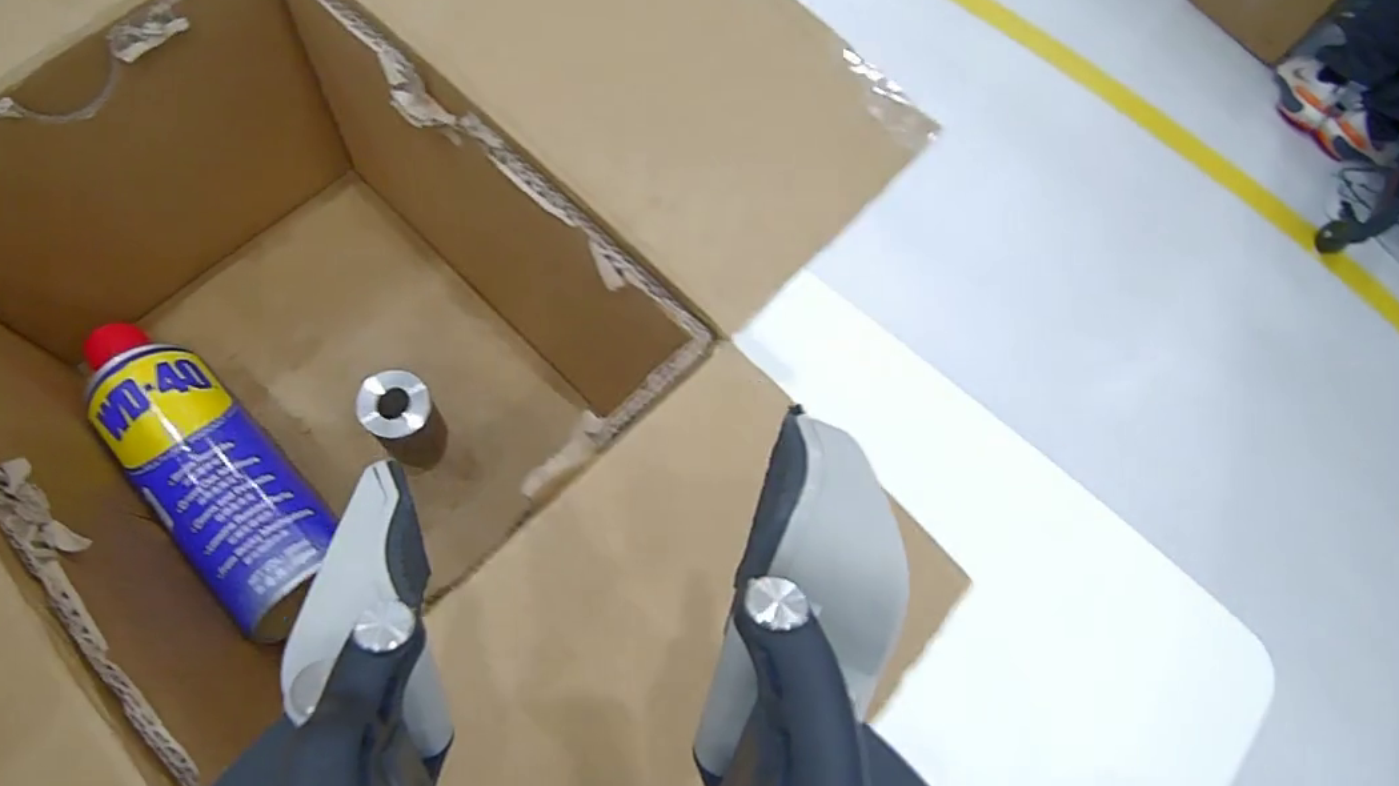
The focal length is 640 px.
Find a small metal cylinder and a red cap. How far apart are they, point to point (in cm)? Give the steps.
Small metal cylinder: pixel (397, 413), depth ~ 34.7 cm
Red cap: pixel (116, 345), depth ~ 33.6 cm
Gap across the image ~ 15.5 cm
Depth gap = 34.7 - 33.6 = 1.1 cm
Straight-line distance = sqrt(gap across the image**2 + depth gap**2) = sqrt(15.5**2 + 1.1**2) = 15.5 cm
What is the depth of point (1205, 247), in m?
1.243
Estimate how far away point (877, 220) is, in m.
1.229
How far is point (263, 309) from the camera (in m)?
0.402
